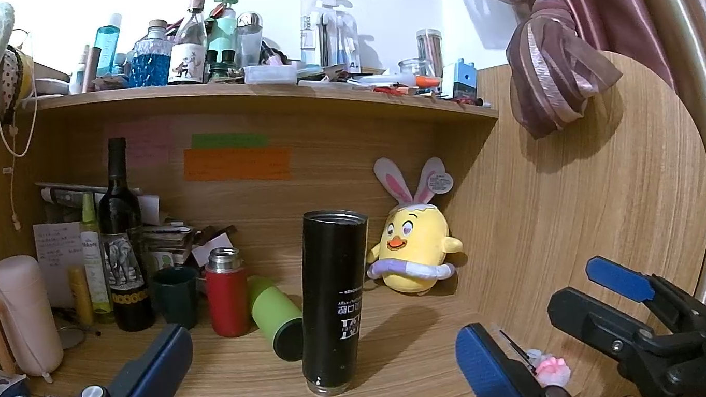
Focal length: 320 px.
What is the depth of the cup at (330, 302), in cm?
32.5
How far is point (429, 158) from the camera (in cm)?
68.9
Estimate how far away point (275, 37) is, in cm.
55.6
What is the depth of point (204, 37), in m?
0.371
